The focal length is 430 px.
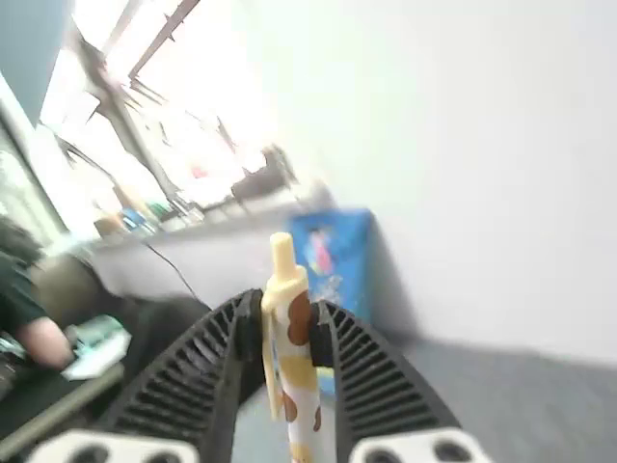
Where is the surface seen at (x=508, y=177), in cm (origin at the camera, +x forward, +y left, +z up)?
(49.6, -21.6, 6.2)

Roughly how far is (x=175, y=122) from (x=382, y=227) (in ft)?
2.376

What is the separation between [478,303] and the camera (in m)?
0.595

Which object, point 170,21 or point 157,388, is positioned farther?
point 170,21

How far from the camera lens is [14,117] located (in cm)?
212.4

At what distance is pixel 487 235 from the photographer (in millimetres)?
544

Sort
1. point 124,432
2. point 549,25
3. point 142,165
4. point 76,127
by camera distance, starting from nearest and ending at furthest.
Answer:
point 124,432 < point 549,25 < point 142,165 < point 76,127

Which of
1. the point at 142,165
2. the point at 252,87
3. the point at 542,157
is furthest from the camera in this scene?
the point at 142,165

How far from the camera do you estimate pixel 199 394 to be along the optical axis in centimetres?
8.9

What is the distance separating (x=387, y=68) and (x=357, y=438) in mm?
530

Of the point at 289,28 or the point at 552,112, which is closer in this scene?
the point at 552,112

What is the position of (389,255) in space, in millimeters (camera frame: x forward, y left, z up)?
(672, -111, -36)

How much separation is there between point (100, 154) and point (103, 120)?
0.690 feet

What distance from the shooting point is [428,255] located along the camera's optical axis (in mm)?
620

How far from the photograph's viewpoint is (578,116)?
0.423 m

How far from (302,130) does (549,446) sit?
526 mm

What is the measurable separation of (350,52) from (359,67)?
22mm

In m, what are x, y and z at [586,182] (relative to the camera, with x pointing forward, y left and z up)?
(0.442, -0.272, 0.050)

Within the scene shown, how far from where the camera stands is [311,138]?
0.687 metres

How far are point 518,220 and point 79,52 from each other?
147.1 centimetres

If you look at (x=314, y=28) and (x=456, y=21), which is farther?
(x=314, y=28)

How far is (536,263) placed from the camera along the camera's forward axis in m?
0.514

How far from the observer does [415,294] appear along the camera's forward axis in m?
0.670
